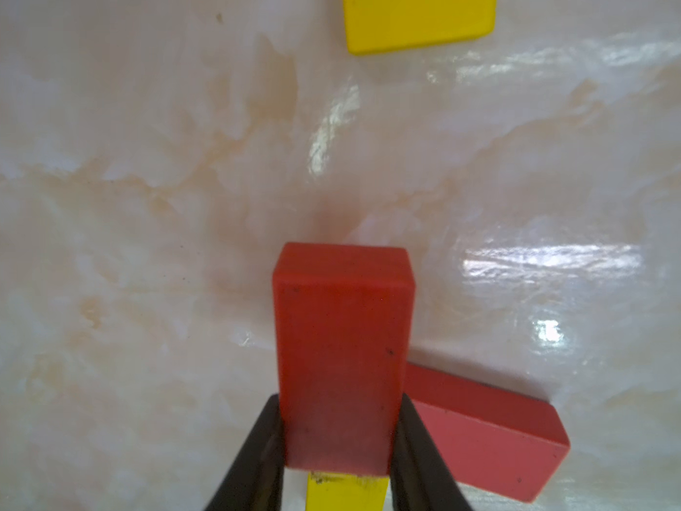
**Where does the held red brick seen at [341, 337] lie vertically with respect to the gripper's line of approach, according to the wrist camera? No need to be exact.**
3 cm up.

